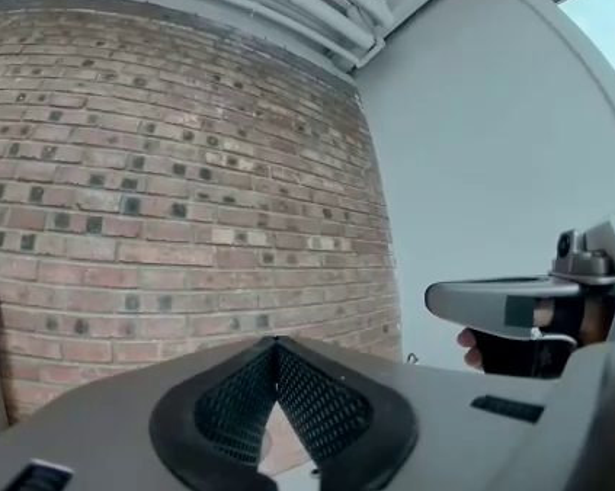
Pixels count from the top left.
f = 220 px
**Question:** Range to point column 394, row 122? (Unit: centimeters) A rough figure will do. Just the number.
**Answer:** 107

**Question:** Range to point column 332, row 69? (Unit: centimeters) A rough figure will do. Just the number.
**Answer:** 112

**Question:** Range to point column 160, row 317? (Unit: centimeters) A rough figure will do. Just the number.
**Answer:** 43

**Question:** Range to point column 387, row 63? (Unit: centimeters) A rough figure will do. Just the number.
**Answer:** 108

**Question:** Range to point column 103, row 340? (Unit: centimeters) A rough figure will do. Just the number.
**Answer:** 34

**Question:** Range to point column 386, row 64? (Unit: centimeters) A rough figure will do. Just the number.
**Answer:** 108

